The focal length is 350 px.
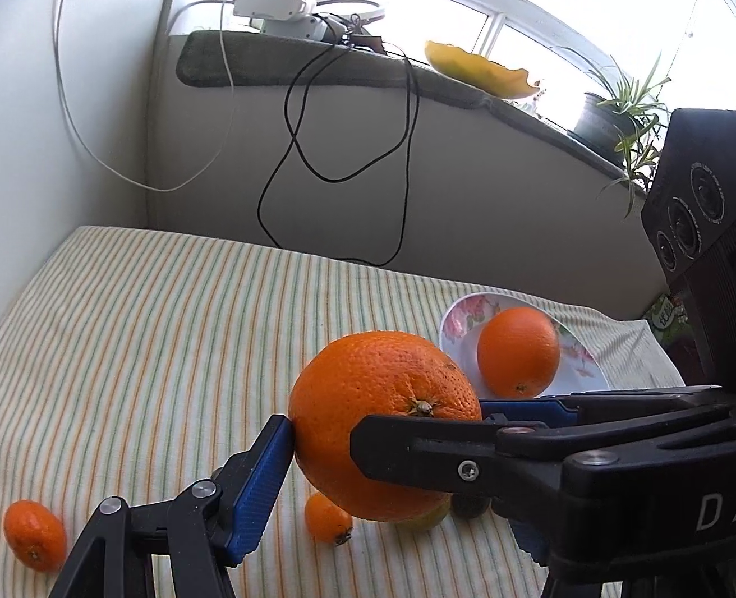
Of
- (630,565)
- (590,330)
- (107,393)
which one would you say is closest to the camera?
(630,565)

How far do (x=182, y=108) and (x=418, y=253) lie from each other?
44.8 cm

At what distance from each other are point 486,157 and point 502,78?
0.131m

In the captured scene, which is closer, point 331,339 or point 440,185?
point 331,339

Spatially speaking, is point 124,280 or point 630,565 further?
point 124,280

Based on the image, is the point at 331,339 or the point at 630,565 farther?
the point at 331,339

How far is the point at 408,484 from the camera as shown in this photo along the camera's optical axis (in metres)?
0.078

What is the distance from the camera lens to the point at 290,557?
0.440 feet

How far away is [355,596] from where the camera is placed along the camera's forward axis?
4.90 inches

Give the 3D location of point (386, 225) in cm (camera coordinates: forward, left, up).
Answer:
(54.5, -2.9, 11.8)

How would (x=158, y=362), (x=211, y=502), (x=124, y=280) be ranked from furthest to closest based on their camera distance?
(x=124, y=280)
(x=158, y=362)
(x=211, y=502)

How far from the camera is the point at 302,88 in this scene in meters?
0.383

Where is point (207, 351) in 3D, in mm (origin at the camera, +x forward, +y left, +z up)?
(216, 111, -34)

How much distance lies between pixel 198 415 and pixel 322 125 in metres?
0.392

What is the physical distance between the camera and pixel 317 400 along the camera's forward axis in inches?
4.26

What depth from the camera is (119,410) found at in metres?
0.163

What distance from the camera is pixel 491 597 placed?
131mm

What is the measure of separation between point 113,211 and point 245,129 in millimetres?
212

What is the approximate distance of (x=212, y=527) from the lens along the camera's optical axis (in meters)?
0.061

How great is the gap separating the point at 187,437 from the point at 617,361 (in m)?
0.457

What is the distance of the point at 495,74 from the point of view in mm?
403

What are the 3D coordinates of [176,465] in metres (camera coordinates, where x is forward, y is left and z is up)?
(0.153, 0.108, -0.089)

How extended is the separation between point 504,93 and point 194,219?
51.9 centimetres
